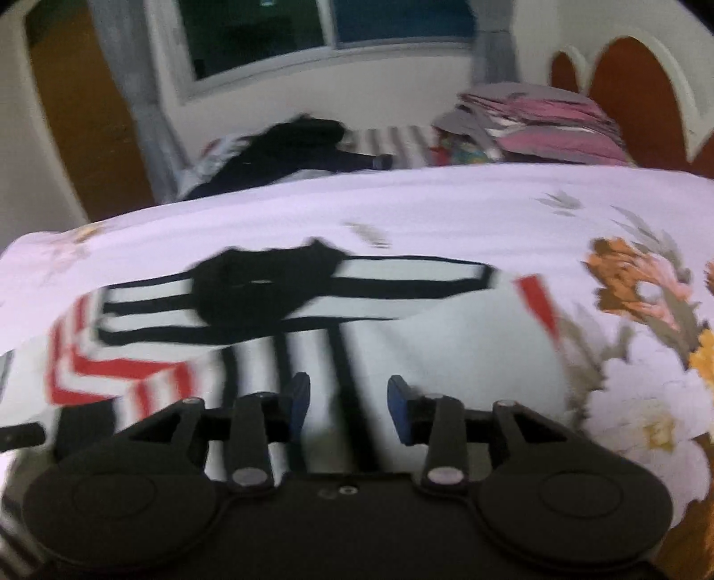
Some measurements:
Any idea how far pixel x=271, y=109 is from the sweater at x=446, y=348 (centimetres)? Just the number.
178.3

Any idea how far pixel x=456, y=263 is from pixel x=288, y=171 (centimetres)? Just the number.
87.5

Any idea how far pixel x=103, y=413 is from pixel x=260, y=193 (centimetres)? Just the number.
34.1

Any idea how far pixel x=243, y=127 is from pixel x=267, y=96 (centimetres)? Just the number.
22.5

